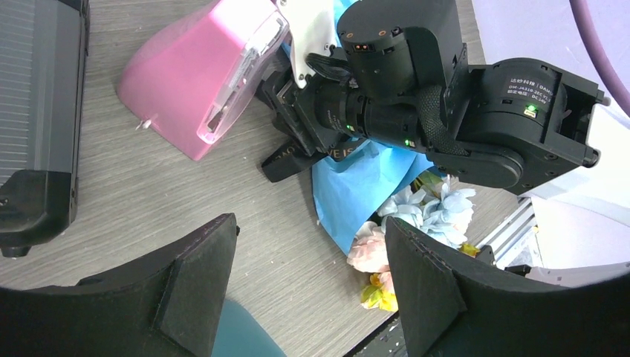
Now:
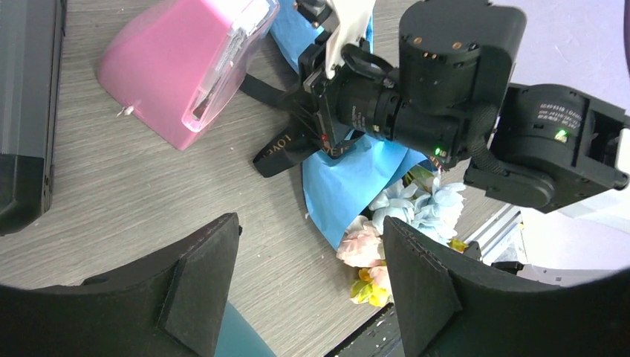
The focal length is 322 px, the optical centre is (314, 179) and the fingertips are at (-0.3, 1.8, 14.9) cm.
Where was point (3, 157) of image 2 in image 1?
[35, 173]
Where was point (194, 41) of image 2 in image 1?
[209, 60]
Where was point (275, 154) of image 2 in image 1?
[283, 159]
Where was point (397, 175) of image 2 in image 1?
[405, 181]
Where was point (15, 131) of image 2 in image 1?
[46, 149]
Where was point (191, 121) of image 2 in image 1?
[205, 133]
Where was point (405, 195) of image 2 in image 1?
[413, 201]
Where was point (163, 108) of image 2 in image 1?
[178, 122]
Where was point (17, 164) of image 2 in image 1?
[48, 180]
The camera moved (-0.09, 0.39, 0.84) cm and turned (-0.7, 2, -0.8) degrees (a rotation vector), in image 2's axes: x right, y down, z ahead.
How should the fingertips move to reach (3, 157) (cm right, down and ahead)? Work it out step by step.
In image 1: (35, 173)
Lens distortion: small
With the camera's turn undone = (35, 173) rotated by (0.7, -2, 0.8) degrees = (15, 165)
Parallax in x = 15 - 3 = 12 px
Pixels from centre = 15 - 314 = -299 px
Depth = (focal length * move right - pixels from centre * move ahead) / parallax = (322 * (-0.09) - (-299) * 0.84) / 12 = (-28.98 - (-251.16)) / 12 = 222.18 / 12 = 18.5 cm
Right of the camera ~ -18.1 cm
Down from the camera ~ -1.3 cm
Offset = (right, down, depth) - fingertips = (-18.1, -1.3, 18.5) - (-0.3, 1.8, 14.9) = (-17.8, -3.1, 3.6) cm
Would the fingertips close on that exact spot? no
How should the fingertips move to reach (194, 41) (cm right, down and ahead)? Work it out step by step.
In image 1: (209, 60)
Lens distortion: small, but the point shifts too little to triangulate reliably
Depth ~ 19.0 cm
Right of the camera = (x - centre x) * depth / focal length = (194 - 314) * 19.0 / 322 = -7.1 cm
Down from the camera = (y - centre y) * depth / focal length = (41 - 179) * 19.0 / 322 = -8.1 cm
Offset = (right, down, depth) - fingertips = (-7.1, -8.1, 19.0) - (-0.3, 1.8, 14.9) = (-6.8, -9.9, 4.1) cm
Would the fingertips close on that exact spot? no
